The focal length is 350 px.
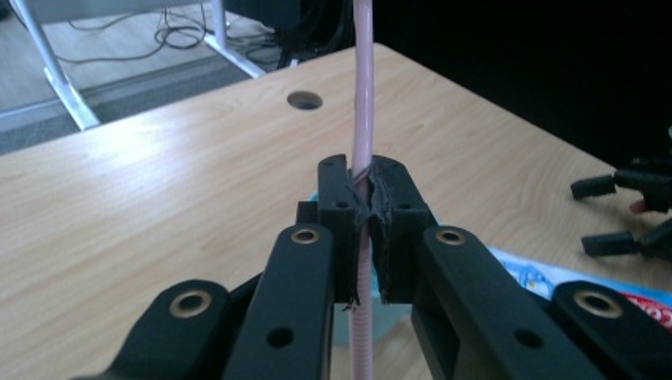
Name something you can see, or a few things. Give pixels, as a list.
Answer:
- pink toothbrush (363, 95)

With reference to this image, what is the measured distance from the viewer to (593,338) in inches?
2.12

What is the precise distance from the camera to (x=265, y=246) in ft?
0.988

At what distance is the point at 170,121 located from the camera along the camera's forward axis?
399mm

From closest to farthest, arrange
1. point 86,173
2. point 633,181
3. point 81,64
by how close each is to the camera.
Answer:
point 86,173 < point 633,181 < point 81,64

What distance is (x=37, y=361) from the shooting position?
0.217 metres

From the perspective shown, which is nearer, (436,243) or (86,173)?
(436,243)

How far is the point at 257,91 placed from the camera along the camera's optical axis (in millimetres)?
470

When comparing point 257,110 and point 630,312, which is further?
point 257,110

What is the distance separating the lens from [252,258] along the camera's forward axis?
11.46 inches

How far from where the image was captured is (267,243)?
0.304 metres

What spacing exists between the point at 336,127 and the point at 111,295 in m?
0.295

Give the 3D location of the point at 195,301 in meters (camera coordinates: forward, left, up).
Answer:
(0.063, 0.026, -0.021)

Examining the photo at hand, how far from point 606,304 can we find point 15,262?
35.5 cm

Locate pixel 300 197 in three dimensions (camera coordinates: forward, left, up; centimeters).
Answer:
(34.7, 3.6, -0.7)

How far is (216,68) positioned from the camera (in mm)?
1603

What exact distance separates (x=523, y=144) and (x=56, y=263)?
20.97 inches

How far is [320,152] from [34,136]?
1310mm
